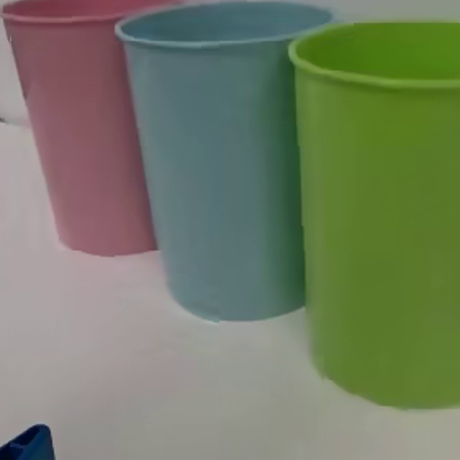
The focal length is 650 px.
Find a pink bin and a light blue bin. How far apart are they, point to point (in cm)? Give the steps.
Pink bin: at (69, 63), depth ≈ 52.0 cm
Light blue bin: at (215, 110), depth ≈ 43.0 cm
Difference across the image ≈ 14.2 cm
Depth difference = 52.0 − 43.0 = 9.0 cm
Distance = √(difference across the image² + depth difference²) = √(14.2² + 9.0²) = 16.8 cm
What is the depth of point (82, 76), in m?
0.525
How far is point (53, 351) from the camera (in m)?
0.496
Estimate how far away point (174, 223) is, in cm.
49.7
